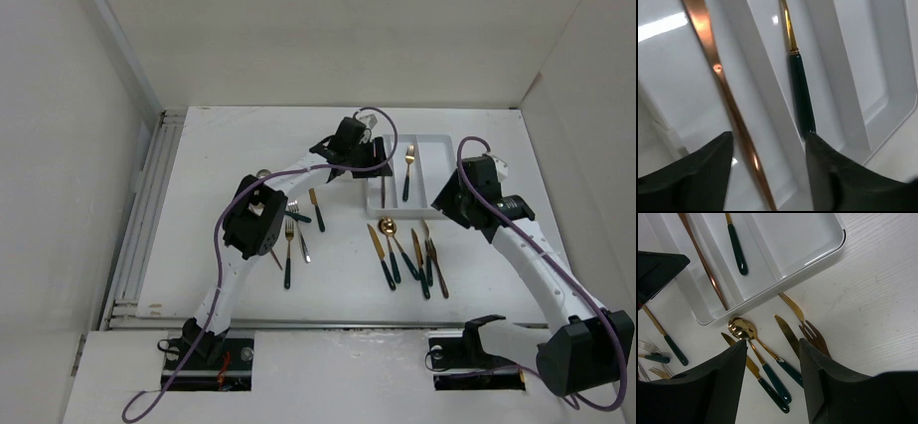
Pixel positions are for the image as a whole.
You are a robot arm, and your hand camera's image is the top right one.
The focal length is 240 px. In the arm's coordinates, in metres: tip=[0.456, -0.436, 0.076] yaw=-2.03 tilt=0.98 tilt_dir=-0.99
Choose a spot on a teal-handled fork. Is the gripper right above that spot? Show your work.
Teal-handled fork: at (800, 91)
Where the gripper would land: (735, 127)
Offset right in the picture ~ 0.064 m
Offset up in the picture ~ 0.027 m
Picture right, in the arm's axes = (cos(yaw), sin(yaw)) = (cos(-2.03), sin(-2.03)) = (-0.443, -0.896)
Picture up, in the arm's axes = (-sin(yaw), cos(yaw)) = (0.896, -0.443)
Move = offset right * picture right + offset up * picture up = 0.064 * (-0.443, -0.896) + 0.027 * (0.896, -0.443) = (-0.004, -0.069) m
Target = tip + move = (0.456, -0.436) + (-0.004, -0.069) = (0.452, -0.505) m
Distance to move = sqrt((-0.004)**2 + (-0.069)**2) = 0.069 m
Lined up (within 0.02 m)? 0.069 >= 0.02, so no
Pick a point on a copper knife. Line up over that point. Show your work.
Copper knife: at (708, 51)
Where the gripper would land: (735, 127)
Offset right in the picture ~ -0.021 m
Offset up in the picture ~ 0.056 m
Picture right, in the arm's axes = (cos(yaw), sin(yaw)) = (cos(-2.03), sin(-2.03)) = (-0.443, -0.896)
Picture up, in the arm's axes = (-sin(yaw), cos(yaw)) = (0.896, -0.443)
Move = offset right * picture right + offset up * picture up = -0.021 * (-0.443, -0.896) + 0.056 * (0.896, -0.443) = (0.059, -0.006) m
Target = tip + move = (0.456, -0.436) + (0.059, -0.006) = (0.515, -0.442) m
Distance to move = sqrt(0.059**2 + (-0.006)**2) = 0.059 m
Lined up already (within 0.02 m)? 0.059 >= 0.02, so no
